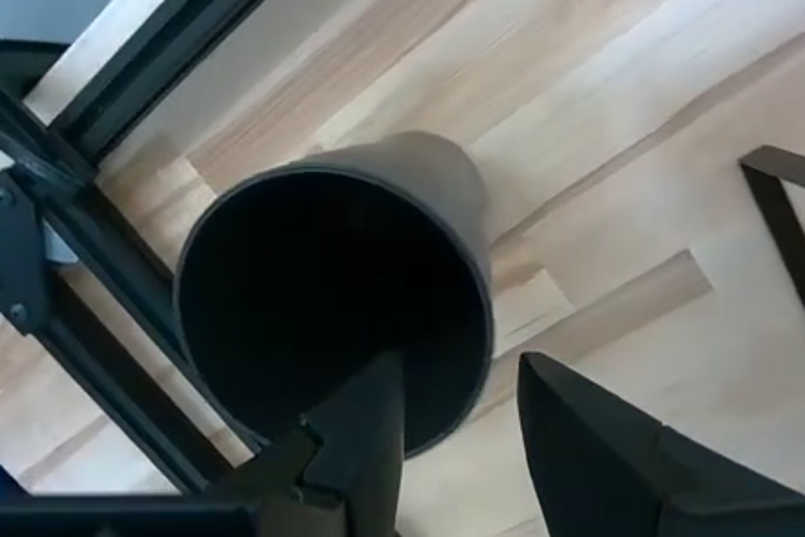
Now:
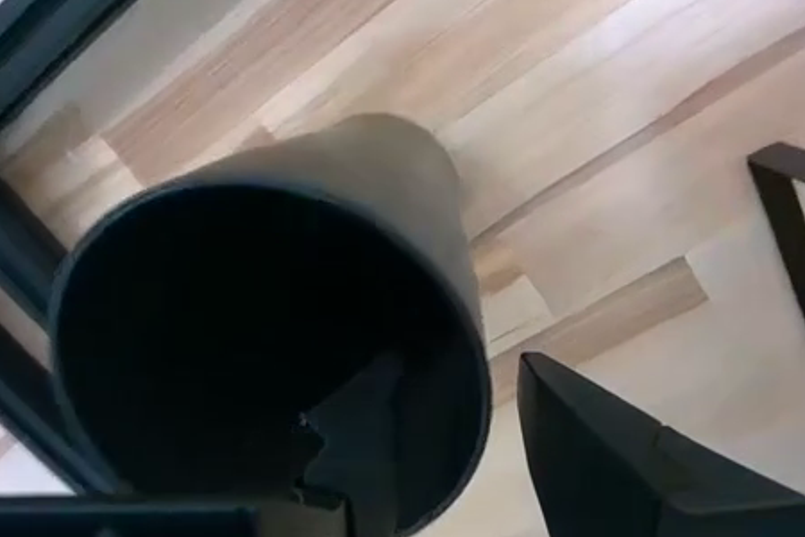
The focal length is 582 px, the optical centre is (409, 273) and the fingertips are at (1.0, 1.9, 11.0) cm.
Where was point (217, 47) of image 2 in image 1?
[279, 83]
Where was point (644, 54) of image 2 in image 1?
[639, 75]
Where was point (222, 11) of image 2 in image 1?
[285, 53]
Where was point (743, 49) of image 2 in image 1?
[725, 68]
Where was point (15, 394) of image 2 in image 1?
[112, 379]
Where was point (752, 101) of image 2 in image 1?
[738, 111]
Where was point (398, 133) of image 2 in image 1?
[430, 146]
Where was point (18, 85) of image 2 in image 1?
[123, 118]
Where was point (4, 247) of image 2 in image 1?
[107, 251]
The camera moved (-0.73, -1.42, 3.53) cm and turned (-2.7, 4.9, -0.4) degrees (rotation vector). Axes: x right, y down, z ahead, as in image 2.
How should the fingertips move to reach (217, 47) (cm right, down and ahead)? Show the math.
In image 1: (279, 83)
Lens distortion: small
With the camera's turn undone = (279, 83) rotated by (2.7, -4.9, 0.4) degrees = (224, 46)
Parallax in x = 224 - 217 = 7 px, too small to triangulate
Depth ≈ 20.9 cm
Right of the camera = (x - centre x) × depth / focal length = (217 - 409) × 20.9 / 582 = -6.9 cm
Down from the camera = (y - centre y) × depth / focal length = (47 - 273) × 20.9 / 582 = -8.1 cm
From the fingertips = (right, down, depth) - fingertips = (-6.9, -8.1, 20.9) - (1.0, 1.9, 11.0) = (-7.9, -10.0, 9.9) cm
Would closing now pinch that exact spot? no
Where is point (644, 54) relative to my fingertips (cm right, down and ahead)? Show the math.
In image 1: (639, 75)
Lens distortion: small
With the camera's turn undone = (639, 75) rotated by (2.7, -4.9, 0.4) degrees = (588, 52)
Parallax in x = 588 - 644 = -56 px
Pixels from centre = 588 - 409 = 179 px
Depth = (focal length × move right - pixels from centre × move ahead) / parallax = (582 × (-0.73) - 179 × 3.53) / (-56) = (-424.86 - 631.87) / (-56) = -1056.73 / (-56) = 18.9 cm
Right of the camera = (x - centre x) × depth / focal length = (644 - 409) × 18.9 / 582 = 7.6 cm
Down from the camera = (y - centre y) × depth / focal length = (54 - 273) × 18.9 / 582 = -7.1 cm
From the fingertips = (right, down, depth) - fingertips = (7.6, -7.1, 18.9) - (1.0, 1.9, 11.0) = (6.6, -9.0, 7.9) cm
Would closing now pinch that exact spot? no
